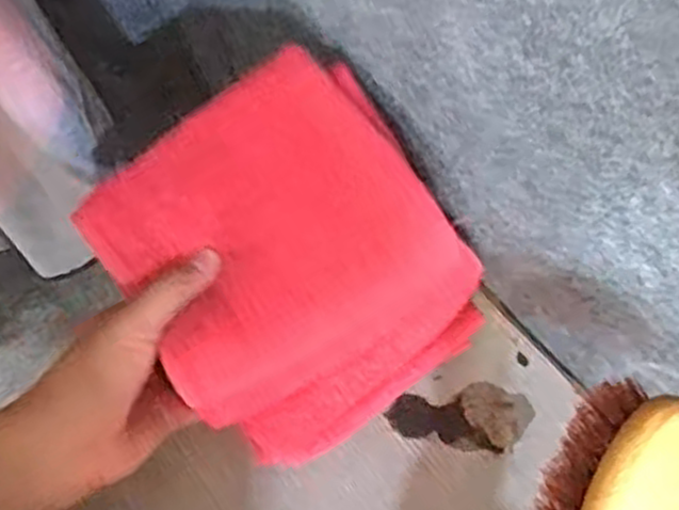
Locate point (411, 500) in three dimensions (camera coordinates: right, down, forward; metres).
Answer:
(0.039, 0.134, 0.442)

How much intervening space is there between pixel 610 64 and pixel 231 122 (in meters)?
0.206

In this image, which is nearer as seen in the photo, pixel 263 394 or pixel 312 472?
pixel 263 394

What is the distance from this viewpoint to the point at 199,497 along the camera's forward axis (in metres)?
0.450

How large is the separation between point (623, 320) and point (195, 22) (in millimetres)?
439

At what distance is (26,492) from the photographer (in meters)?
0.358

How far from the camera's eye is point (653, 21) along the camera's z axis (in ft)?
0.762

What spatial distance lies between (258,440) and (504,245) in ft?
0.524

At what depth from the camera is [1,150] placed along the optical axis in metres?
0.505

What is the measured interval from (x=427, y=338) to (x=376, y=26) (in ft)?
0.532

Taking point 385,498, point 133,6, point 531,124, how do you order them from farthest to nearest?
point 133,6 > point 385,498 > point 531,124

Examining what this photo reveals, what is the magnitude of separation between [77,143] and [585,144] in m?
0.293

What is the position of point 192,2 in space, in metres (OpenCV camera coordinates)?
(-0.115, -0.197, 0.643)

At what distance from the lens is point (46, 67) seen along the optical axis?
0.438m

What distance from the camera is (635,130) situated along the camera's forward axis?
27.1 centimetres

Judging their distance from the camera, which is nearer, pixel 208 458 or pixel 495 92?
pixel 495 92

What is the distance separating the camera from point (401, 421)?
1.507ft

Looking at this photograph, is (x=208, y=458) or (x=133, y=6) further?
(x=133, y=6)

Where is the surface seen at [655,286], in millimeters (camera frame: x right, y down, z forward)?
(127, 13, 324)

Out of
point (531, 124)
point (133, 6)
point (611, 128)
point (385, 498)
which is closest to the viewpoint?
point (611, 128)

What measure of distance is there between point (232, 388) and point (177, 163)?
4.57 inches

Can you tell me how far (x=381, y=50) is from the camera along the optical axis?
397mm

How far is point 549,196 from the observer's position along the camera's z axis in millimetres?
351
